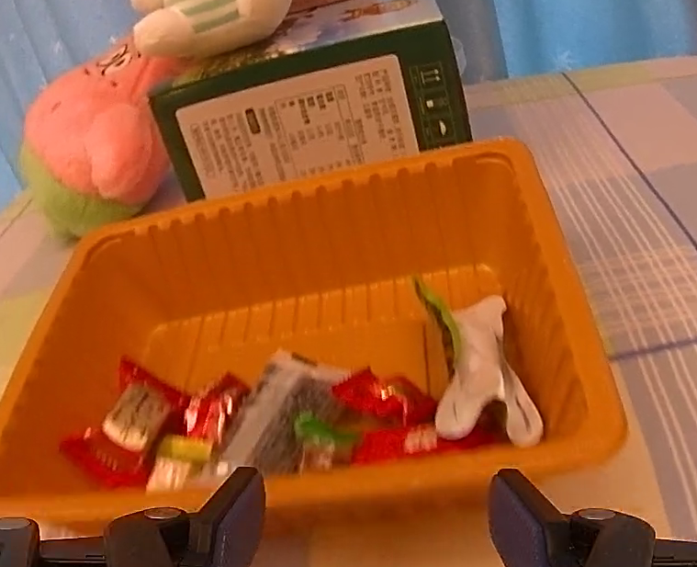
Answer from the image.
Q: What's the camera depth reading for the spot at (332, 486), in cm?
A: 22.3cm
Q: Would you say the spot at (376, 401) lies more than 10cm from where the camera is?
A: yes
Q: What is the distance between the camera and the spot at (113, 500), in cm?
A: 23.9cm
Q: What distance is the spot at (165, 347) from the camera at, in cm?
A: 41.0cm
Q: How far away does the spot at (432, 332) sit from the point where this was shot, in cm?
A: 36.1cm
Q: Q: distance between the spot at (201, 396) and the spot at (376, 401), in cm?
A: 9.6cm
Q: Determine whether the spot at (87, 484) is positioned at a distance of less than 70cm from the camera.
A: yes
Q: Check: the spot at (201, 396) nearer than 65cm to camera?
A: yes
